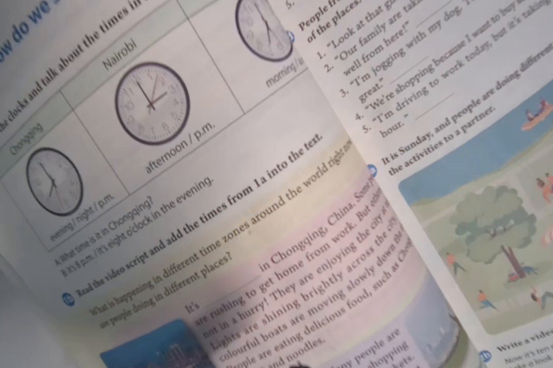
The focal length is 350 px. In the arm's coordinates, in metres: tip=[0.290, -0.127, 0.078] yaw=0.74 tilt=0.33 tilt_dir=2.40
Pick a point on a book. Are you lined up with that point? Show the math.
Book: pixel (288, 109)
Spot straight below the gripper: (230, 261)
Offset right in the picture ≈ 0.021 m
Offset up in the picture ≈ 0.063 m
Picture right, in the arm's axes = (cos(yaw), sin(yaw)) = (cos(0.74), sin(0.74)) = (0.738, 0.674)
Picture up, in the arm's axes = (-sin(yaw), cos(yaw)) = (-0.674, 0.738)
Move = offset right * picture right + offset up * picture up = 0.021 * (0.738, 0.674) + 0.063 * (-0.674, 0.738) = (-0.027, 0.061) m
Goal = tip + move = (0.290, -0.127) + (-0.027, 0.061) = (0.263, -0.066) m
Distance to move = sqrt((-0.027)^2 + 0.061^2) = 0.067 m
Lined up (within 0.02 m)? 0.067 >= 0.02, so no
